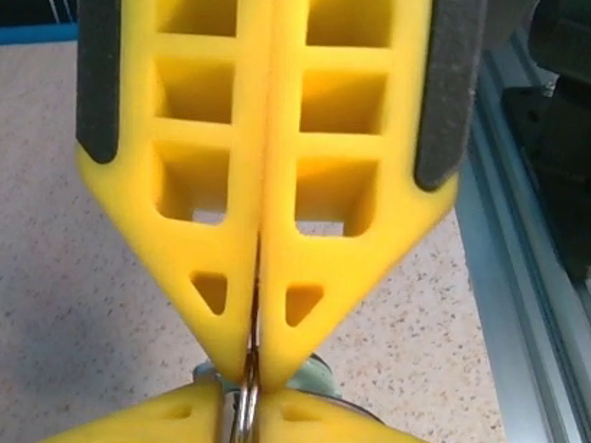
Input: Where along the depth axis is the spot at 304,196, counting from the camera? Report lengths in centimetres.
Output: Maybe 8.1 centimetres.
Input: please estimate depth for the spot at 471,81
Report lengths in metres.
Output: 0.071 metres, roughly.
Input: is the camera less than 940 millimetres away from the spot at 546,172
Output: Yes.
